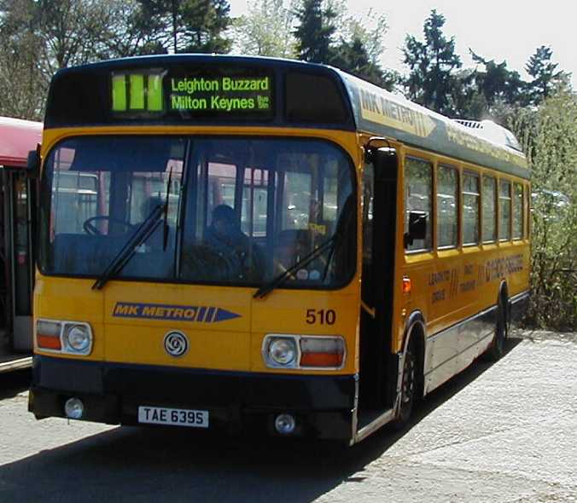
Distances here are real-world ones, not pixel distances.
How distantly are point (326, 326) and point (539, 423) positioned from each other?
12.5 feet

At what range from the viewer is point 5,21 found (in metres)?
40.1

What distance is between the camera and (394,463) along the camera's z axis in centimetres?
818

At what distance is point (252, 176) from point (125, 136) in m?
1.01

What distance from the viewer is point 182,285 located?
730cm

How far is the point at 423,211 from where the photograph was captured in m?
9.26

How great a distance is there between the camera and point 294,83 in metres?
7.25

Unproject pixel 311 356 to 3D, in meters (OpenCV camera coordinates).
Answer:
(0.15, 0.71, 7.10)

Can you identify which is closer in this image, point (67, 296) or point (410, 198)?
point (67, 296)

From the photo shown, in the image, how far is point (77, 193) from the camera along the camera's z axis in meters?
7.57

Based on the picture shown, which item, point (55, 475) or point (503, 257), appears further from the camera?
point (503, 257)

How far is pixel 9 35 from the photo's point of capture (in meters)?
39.0

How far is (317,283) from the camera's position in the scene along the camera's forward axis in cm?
713

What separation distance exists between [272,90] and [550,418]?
16.0 ft

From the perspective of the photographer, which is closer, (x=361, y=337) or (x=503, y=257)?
(x=361, y=337)

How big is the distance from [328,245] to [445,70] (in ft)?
204

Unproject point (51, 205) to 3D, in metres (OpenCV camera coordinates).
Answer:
(-1.73, -0.34, 7.67)

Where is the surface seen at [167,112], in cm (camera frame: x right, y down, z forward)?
(-86, -99, 747)

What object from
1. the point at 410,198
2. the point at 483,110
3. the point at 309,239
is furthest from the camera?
the point at 483,110

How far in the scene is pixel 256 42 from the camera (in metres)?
55.3

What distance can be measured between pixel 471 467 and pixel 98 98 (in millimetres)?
3972

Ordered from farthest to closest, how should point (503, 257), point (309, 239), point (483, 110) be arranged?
1. point (483, 110)
2. point (503, 257)
3. point (309, 239)

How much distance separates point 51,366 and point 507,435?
4171 mm
